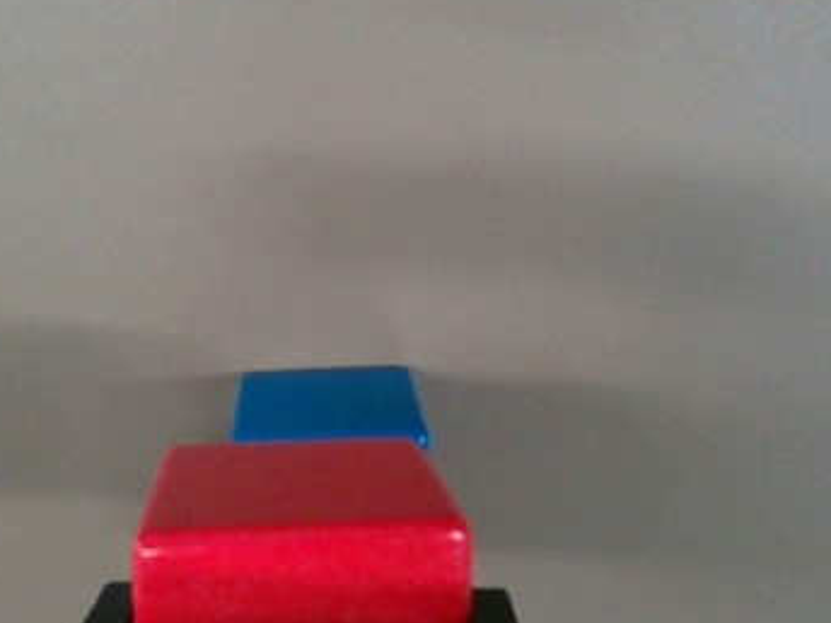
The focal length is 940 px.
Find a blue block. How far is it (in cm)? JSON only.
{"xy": [329, 402], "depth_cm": 25.1}
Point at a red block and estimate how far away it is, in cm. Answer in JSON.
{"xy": [303, 571], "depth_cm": 13.5}
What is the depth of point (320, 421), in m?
0.24
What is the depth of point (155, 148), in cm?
25.1
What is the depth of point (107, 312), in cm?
26.2
